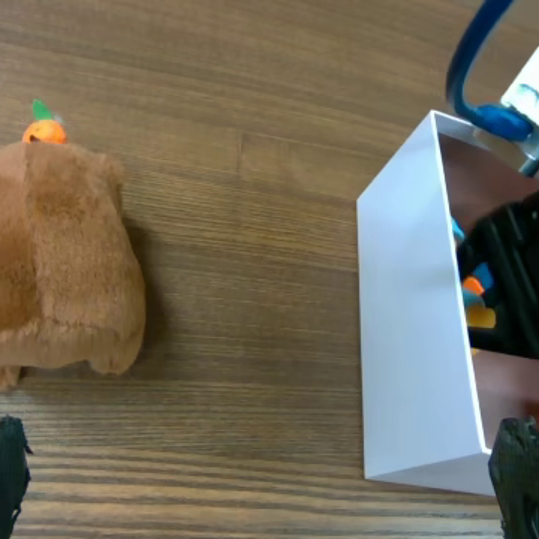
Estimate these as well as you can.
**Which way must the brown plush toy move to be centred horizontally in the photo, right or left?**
right

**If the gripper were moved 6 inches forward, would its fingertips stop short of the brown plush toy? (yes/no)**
no

